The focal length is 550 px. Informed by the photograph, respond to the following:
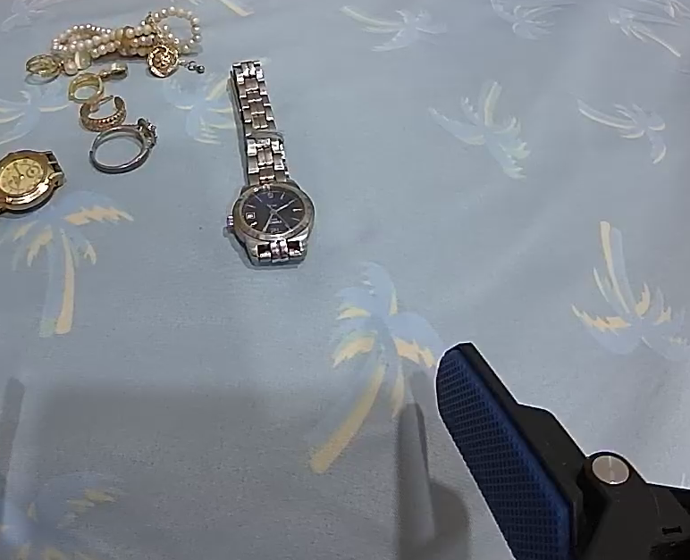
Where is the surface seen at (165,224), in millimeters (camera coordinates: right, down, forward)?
(-54, -16, 161)

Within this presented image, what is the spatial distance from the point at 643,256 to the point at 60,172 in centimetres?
20.3

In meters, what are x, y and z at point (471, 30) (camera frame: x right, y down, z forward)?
(0.067, -0.118, 0.249)

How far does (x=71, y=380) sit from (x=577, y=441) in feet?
0.444

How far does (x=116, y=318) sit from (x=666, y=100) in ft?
0.890

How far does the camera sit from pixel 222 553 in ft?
0.368

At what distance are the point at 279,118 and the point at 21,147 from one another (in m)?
0.097

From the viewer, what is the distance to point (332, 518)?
121 mm

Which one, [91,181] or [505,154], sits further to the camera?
[505,154]

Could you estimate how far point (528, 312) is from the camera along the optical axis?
0.160 metres

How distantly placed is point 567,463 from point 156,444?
91 millimetres

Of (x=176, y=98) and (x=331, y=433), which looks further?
(x=176, y=98)

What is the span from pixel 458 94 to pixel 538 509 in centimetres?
17.6

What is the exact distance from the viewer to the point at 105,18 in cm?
22.6

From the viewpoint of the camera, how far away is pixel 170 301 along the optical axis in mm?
147

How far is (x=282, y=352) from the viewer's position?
0.470ft

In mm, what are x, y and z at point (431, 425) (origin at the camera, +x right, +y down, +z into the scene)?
(23, 37, 137)

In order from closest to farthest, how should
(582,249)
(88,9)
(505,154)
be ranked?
(582,249) < (505,154) < (88,9)

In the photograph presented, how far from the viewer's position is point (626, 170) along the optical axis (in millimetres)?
204

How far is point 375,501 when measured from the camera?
12.4 centimetres

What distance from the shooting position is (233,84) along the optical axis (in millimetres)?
200

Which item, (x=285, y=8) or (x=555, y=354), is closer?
(x=555, y=354)

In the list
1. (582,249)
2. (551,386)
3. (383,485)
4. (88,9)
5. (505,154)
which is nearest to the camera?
(383,485)
